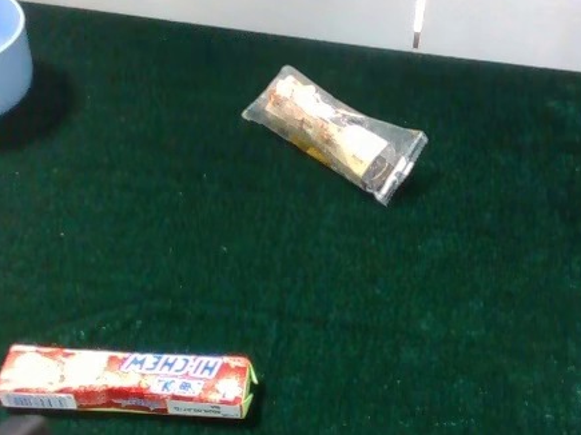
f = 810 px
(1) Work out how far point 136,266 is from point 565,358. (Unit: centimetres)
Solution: 26.0 centimetres
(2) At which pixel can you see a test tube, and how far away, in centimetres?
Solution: I don't see a test tube.
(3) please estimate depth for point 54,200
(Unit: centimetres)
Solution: 54.3 centimetres
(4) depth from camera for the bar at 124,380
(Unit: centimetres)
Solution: 42.1 centimetres
